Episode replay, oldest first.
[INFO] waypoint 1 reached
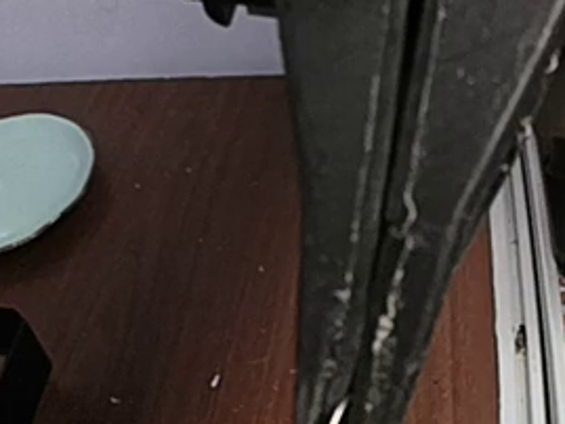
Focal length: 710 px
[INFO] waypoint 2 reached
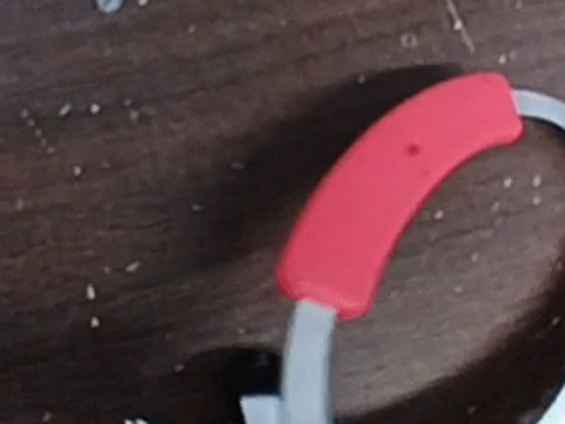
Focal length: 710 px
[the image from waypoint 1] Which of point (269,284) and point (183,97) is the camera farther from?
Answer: Point (183,97).
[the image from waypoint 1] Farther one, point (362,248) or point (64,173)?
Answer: Point (64,173).
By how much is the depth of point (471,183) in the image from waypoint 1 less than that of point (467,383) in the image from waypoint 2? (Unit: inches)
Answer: 2.8 inches.
